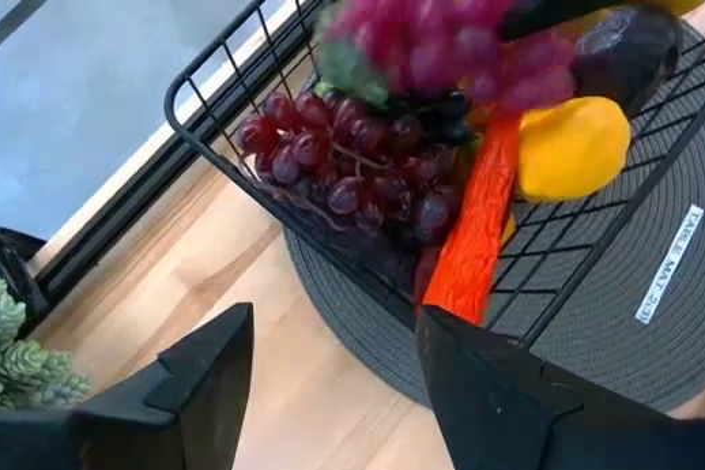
Q: How far is the small white label @ (696, 213) in front of your fingers, counting only the gripper's forward direction?
A: 21.0 centimetres.
Q: How should I move, left or right, to get my gripper in line with the small white label @ (696, 213)?
A: Right.
